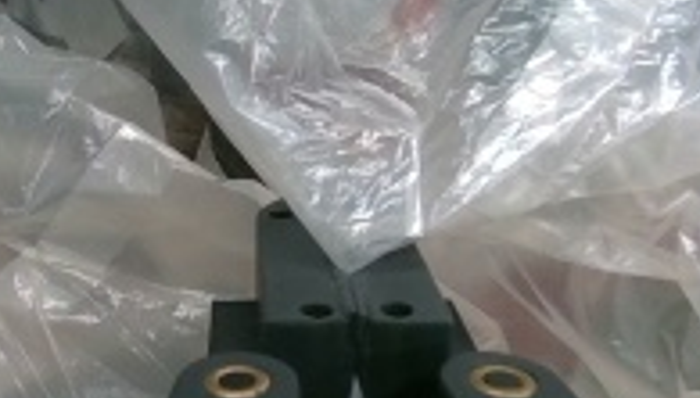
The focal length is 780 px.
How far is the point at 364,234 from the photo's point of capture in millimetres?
100

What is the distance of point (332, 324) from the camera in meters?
0.083

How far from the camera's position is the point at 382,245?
0.099m

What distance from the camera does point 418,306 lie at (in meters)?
0.087

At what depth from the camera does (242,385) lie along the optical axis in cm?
7.4
